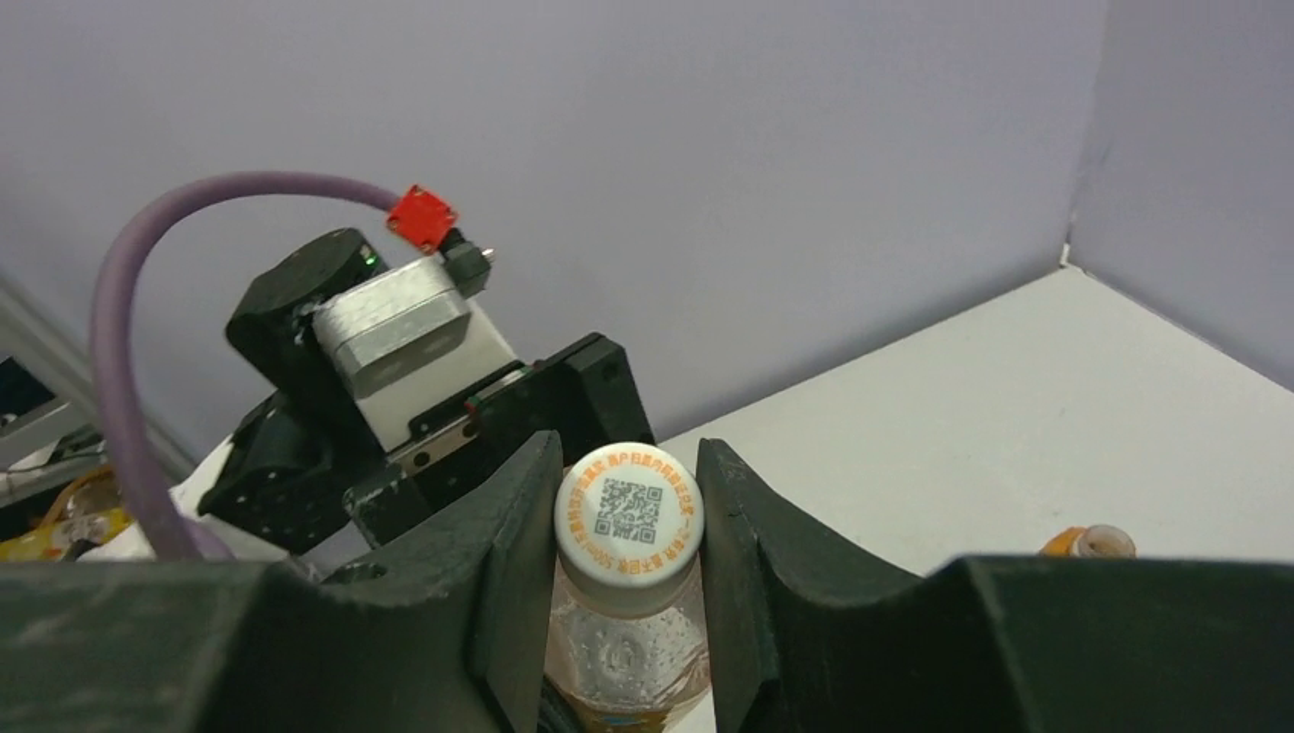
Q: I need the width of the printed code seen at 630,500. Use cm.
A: about 1.2 centimetres
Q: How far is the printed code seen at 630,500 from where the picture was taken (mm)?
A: about 131 millimetres
